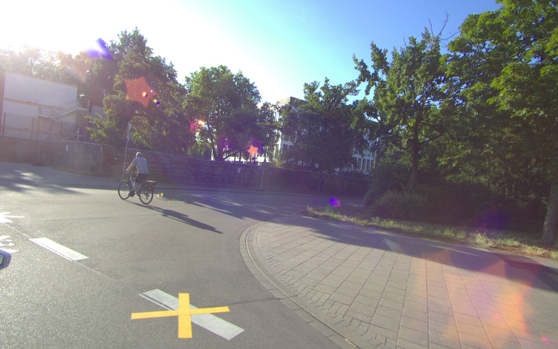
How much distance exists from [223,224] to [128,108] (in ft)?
52.7

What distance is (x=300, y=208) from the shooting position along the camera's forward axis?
16.5 metres

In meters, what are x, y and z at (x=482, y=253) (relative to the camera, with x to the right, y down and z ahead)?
(5.78, 1.97, 8.21)

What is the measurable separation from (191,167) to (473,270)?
20814 millimetres

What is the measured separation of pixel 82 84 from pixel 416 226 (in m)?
57.9

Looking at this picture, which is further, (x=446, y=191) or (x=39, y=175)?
(x=39, y=175)

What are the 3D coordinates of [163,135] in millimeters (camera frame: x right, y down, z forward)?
(-9109, -3479, 22293)

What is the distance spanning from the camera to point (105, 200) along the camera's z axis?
407 inches

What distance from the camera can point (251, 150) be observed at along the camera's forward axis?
99.5 ft

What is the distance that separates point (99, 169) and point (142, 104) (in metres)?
5.19

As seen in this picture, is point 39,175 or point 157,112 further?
point 157,112

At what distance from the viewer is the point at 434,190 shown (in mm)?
14896

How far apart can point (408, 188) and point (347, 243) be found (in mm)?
10027

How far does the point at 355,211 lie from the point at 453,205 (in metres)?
5.04

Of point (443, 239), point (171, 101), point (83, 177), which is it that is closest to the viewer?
point (443, 239)

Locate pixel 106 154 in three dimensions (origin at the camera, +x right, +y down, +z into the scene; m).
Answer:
(-12.03, -1.83, 19.87)

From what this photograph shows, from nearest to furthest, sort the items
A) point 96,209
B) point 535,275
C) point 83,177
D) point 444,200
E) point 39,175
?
point 535,275 < point 96,209 < point 444,200 < point 39,175 < point 83,177

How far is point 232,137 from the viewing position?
25.9 m

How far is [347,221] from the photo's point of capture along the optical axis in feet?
40.4

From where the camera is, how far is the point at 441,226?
13.0m

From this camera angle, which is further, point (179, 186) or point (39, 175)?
point (179, 186)

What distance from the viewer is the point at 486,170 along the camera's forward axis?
17036 millimetres

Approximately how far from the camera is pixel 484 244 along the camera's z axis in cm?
984
